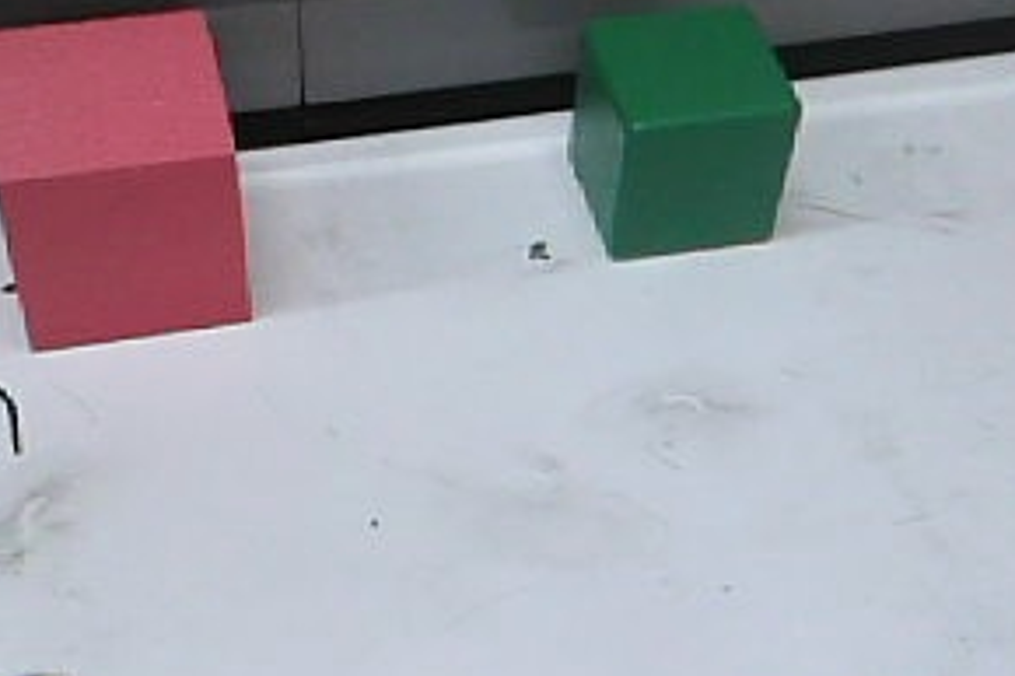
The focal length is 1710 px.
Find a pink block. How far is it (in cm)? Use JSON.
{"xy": [106, 110], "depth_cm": 42.7}
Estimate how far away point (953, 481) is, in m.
0.43
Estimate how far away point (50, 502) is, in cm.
42.3
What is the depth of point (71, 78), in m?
0.43
